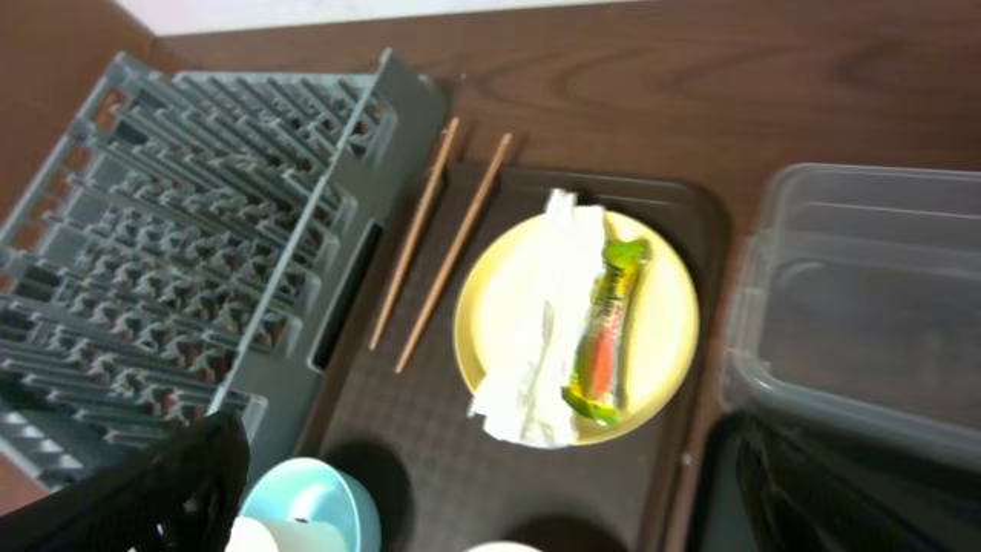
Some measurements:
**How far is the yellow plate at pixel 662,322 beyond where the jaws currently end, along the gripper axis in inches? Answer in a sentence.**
In the pointing direction, the distance still to close between the jaws and the yellow plate is 9.4 inches.

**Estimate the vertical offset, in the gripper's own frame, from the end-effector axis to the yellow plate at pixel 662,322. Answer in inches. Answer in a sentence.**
In gripper coordinates, the vertical correction needed to align with the yellow plate at pixel 662,322 is 4.3 inches down.

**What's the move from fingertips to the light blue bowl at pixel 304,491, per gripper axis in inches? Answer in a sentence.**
The arm brings its fingertips to the light blue bowl by translating the gripper 6.0 inches to the left, 10.3 inches down and 8.8 inches forward.

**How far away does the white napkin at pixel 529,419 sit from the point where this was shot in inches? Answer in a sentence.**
The camera sees the white napkin at pixel 529,419 at a depth of 14.2 inches.

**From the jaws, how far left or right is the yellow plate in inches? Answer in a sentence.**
In the left-right direction, the yellow plate is displaced from the claw by 4.9 inches to the right.

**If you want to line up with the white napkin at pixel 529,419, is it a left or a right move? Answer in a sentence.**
The white napkin at pixel 529,419 is positioned to the gripper's right.

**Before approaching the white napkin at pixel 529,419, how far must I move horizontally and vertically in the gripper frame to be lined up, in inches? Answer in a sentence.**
The sideways and vertical offset from the gripper's axis to the white napkin at pixel 529,419 is 1.2 inches to the right and 6.9 inches down.

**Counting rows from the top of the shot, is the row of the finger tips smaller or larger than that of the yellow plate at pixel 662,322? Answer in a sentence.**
The row number is larger for the finger tips.

